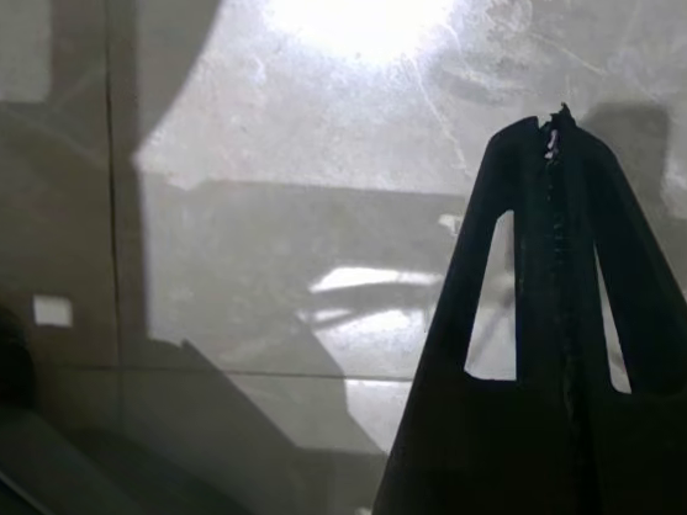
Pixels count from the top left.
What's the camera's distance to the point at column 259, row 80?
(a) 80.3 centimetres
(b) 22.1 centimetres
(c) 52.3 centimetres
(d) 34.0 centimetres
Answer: c
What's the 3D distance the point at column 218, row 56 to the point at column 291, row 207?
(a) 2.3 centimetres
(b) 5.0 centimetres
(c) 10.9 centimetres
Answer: c
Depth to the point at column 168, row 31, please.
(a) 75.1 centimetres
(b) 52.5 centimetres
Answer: b
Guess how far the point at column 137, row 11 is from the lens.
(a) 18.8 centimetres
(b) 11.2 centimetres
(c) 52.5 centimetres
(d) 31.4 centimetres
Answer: c
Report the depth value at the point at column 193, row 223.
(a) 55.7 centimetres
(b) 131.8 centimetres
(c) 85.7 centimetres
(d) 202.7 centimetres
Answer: a
